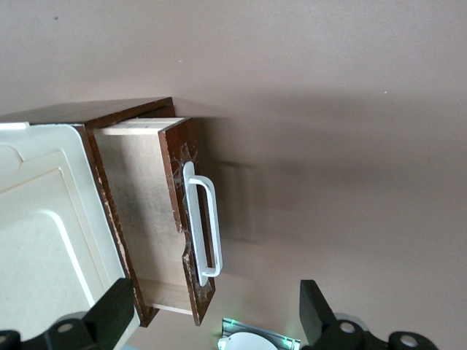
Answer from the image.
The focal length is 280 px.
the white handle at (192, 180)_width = 4.0cm
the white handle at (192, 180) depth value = 38.4cm
